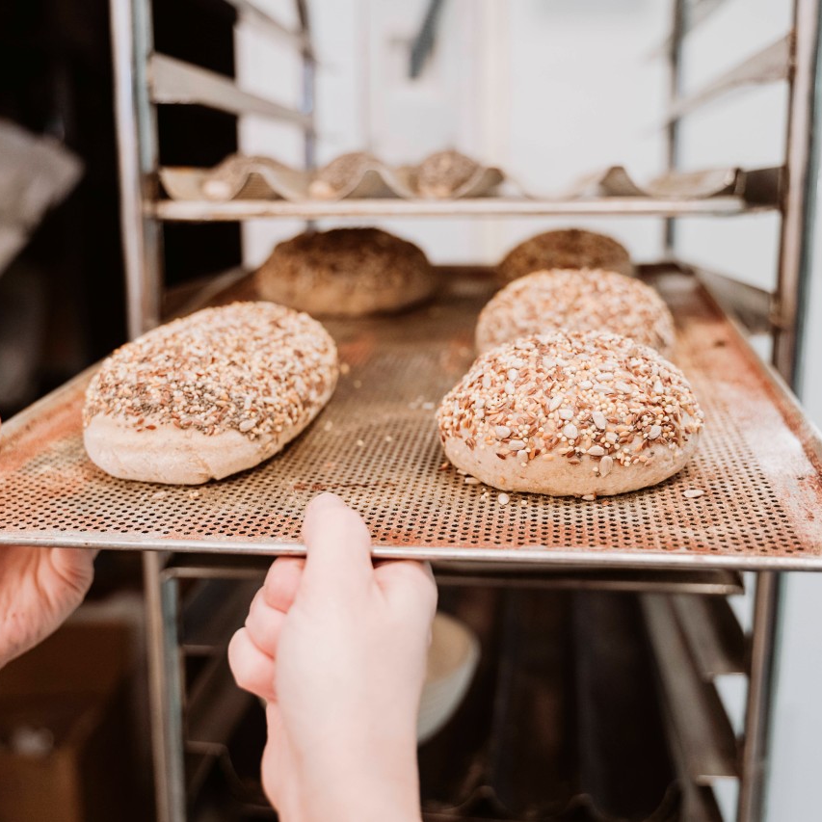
Along the camera's viewing axis, the seeded bread roll @ (570,416) is 0.53 metres out.
In camera coordinates, the baking tray @ (412,475) has a depth of 0.55 metres.
The distance between the camera and the spot at pixel (342,705) comes out to 0.43 metres.
